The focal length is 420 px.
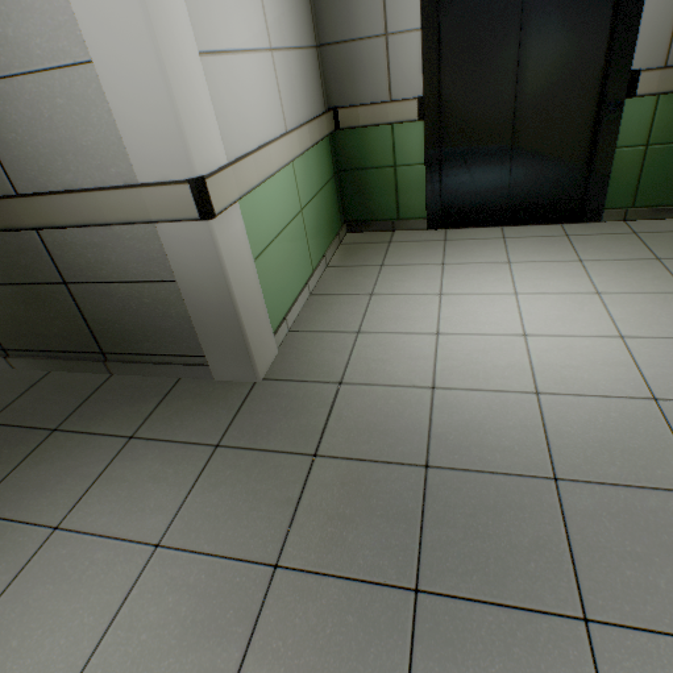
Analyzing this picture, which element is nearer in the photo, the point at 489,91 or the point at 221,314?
the point at 221,314

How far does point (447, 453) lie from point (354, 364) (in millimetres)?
800

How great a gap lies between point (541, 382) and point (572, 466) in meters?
0.52

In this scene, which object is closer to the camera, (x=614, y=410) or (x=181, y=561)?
(x=181, y=561)

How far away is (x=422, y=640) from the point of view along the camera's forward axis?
1.29m

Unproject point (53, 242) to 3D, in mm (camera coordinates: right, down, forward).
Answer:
(-1493, -498, 2245)

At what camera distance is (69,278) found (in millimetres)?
2367

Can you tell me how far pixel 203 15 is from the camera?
1.87 m

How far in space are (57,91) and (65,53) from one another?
17 centimetres

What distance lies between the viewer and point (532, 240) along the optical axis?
3.51 meters

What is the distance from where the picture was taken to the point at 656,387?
1974 mm

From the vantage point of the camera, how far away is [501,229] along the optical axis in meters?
3.79

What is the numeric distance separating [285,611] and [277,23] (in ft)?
10.2

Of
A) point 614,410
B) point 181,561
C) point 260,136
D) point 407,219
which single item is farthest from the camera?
point 407,219

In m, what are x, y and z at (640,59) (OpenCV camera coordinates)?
(2.21, -2.01, 2.95)

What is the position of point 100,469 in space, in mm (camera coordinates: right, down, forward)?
(-1128, 634, 2067)

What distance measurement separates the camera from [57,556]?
5.63 ft

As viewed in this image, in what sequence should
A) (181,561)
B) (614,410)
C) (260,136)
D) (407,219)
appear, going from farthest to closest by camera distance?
1. (407,219)
2. (260,136)
3. (614,410)
4. (181,561)

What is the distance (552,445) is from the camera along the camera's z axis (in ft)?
5.89

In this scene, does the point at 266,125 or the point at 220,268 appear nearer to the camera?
the point at 220,268

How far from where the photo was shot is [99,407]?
8.09ft

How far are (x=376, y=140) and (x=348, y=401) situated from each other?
102 inches

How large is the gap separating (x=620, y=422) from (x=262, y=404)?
1705mm
